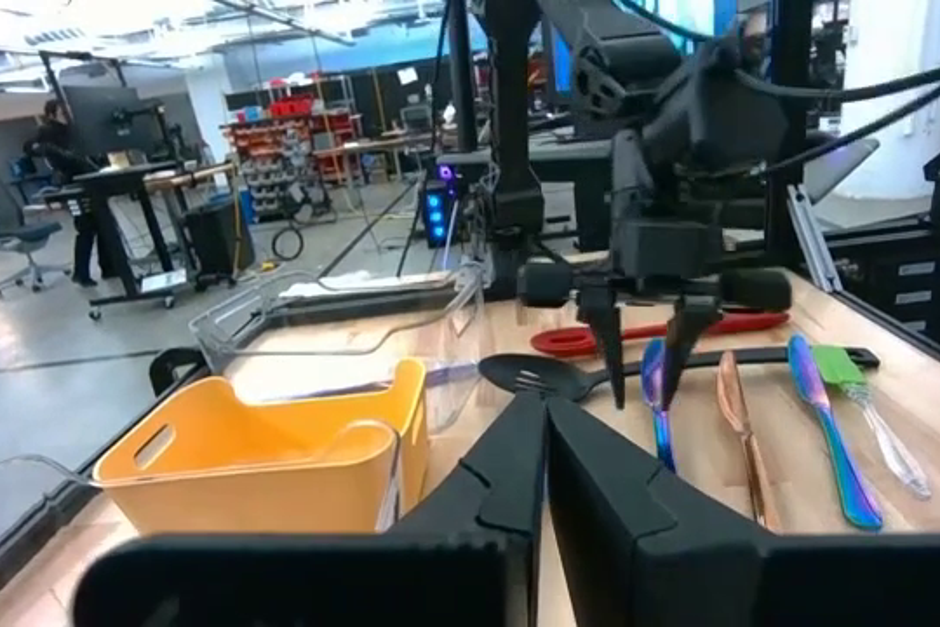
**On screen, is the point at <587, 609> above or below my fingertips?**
below

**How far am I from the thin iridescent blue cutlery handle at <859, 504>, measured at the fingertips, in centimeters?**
roughly 31.8 cm

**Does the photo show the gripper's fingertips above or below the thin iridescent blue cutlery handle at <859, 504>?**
above

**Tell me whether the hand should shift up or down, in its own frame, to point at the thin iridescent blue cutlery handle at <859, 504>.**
down

